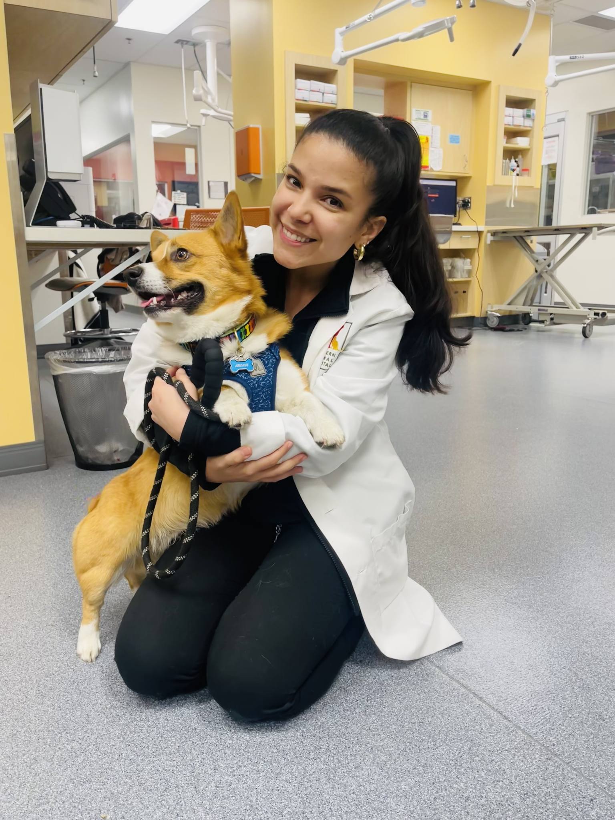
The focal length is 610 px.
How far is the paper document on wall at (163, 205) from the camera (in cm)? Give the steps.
Edges: (165, 196), (159, 220)
Real size ≈ 12.1 cm
Apparent size = √((165 − 159)² + (220 − 196)²) = 25 px
Depth = focal length × real size / apparent size = 610 × 12.1 / 25 = 295.2 cm
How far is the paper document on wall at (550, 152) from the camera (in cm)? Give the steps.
Edges: (551, 136), (549, 164)
Real size ≈ 39.3 cm
Apparent size = √((551 − 549)² + (164 − 136)²) = 28 px
Depth = focal length × real size / apparent size = 610 × 39.3 / 28 = 856.2 cm
